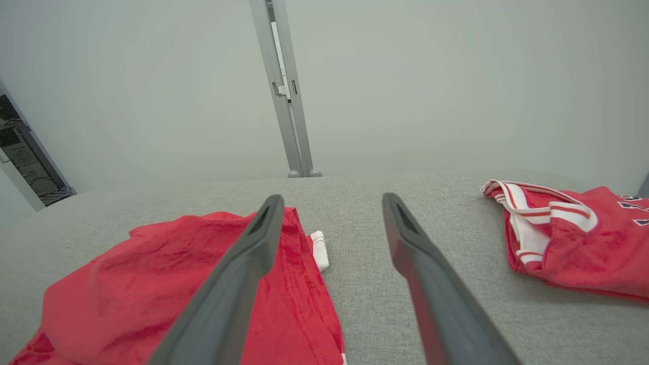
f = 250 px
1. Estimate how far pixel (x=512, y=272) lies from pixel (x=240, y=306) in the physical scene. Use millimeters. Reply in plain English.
Between pixel (x=240, y=306) and pixel (x=512, y=272), the distance is 263 mm.
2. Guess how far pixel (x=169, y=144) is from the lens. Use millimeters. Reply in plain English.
Pixel (x=169, y=144) appears at a camera distance of 818 mm.
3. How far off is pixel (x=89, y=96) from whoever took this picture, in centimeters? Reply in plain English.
From where the picture was taken, pixel (x=89, y=96) is about 77.3 cm away.
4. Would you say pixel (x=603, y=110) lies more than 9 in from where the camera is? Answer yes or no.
Yes
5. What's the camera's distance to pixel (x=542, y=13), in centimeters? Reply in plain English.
From the lens, pixel (x=542, y=13) is about 49.4 cm away.
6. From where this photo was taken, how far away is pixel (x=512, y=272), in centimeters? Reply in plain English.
In camera coordinates, pixel (x=512, y=272) has a depth of 23.0 cm.
